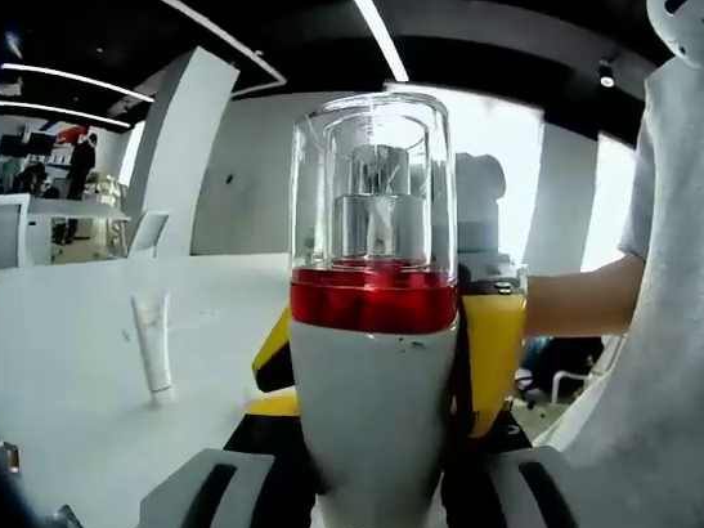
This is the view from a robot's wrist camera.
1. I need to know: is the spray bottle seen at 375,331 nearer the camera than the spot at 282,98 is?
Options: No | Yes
Yes
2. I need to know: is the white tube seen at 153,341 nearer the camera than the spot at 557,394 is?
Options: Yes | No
Yes
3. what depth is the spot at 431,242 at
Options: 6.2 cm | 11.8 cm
6.2 cm
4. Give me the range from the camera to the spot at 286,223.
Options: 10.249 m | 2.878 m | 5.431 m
2.878 m
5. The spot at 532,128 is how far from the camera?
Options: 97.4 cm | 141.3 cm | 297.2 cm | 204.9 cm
204.9 cm
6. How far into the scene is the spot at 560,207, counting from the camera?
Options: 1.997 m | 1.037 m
1.997 m
